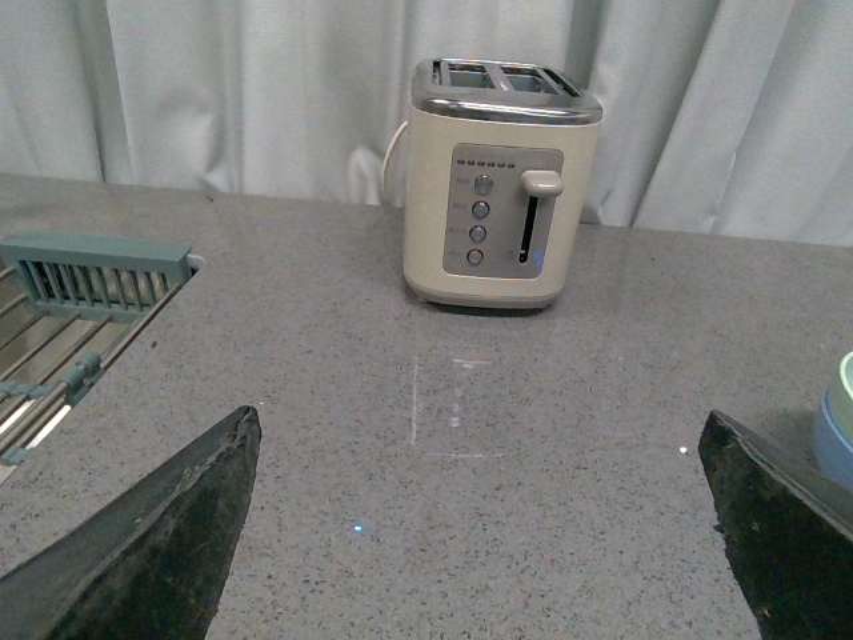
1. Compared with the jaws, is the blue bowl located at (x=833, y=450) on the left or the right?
right
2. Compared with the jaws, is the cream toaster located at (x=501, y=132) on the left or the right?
right
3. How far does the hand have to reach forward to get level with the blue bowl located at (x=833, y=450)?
about 0.160 meters
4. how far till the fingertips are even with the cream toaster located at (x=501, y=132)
about 0.340 meters
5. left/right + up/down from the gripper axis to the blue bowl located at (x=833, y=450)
0.237 meters right, 0.157 meters down
